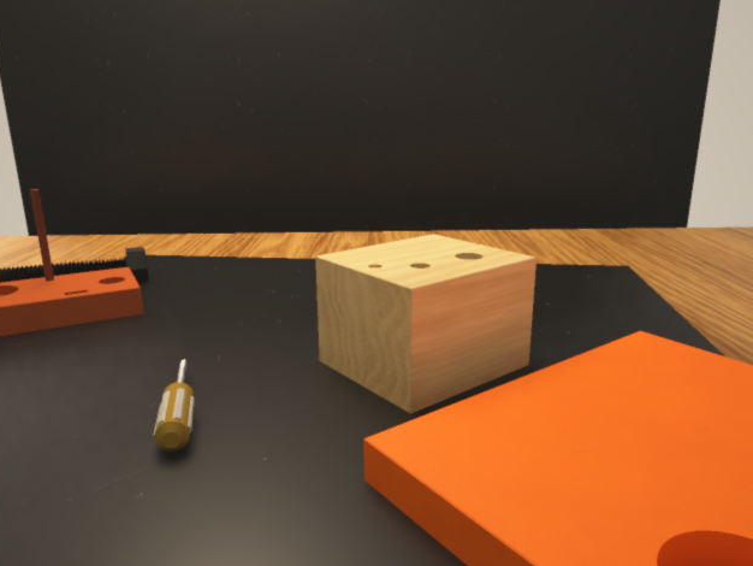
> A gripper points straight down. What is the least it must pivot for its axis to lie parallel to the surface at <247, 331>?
90 deg
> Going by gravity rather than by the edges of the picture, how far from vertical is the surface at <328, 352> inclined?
0 deg
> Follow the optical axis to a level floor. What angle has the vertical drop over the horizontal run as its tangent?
17 deg
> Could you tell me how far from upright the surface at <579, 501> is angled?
90 deg
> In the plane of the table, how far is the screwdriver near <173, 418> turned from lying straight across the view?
76 deg
